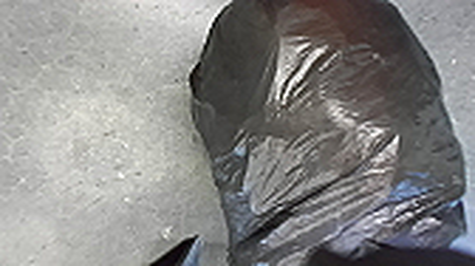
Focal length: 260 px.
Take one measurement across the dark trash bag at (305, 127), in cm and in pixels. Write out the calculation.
True span ≈ 21.2 cm
Edges: (205, 140), (444, 111)
Span in pixels = √((444 - 205)² + (140 - 111)²) = 241 px
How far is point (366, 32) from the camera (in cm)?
21.6
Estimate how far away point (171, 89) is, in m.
0.367
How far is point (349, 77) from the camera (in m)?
0.199
